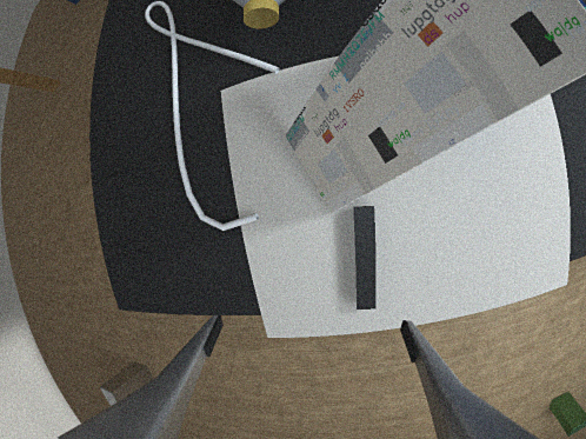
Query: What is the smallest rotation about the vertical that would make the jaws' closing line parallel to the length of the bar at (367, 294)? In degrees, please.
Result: ~85 degrees
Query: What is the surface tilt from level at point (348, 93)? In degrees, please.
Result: ~49 degrees
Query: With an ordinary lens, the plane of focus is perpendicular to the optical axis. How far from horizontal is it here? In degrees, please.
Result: ~16 degrees
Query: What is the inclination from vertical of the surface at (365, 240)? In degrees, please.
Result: ~90 degrees
